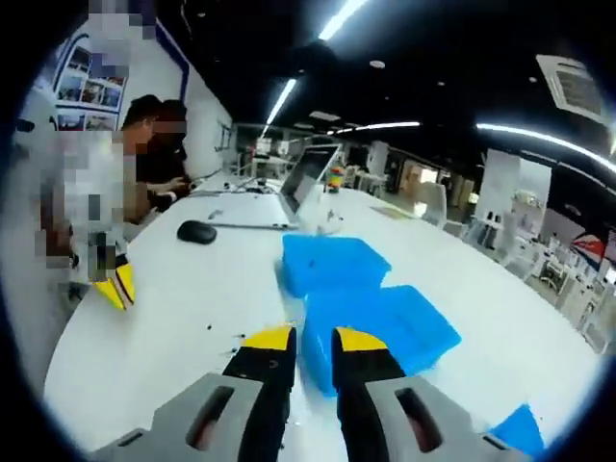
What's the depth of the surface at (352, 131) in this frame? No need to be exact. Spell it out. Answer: four hundred sixty-eight centimetres
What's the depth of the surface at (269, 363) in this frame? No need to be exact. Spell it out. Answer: seven centimetres
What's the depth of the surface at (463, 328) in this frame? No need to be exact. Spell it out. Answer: twenty-five centimetres
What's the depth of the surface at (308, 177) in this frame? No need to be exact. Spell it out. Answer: fifty-eight centimetres
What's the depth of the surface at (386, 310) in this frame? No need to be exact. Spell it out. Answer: twenty-six centimetres
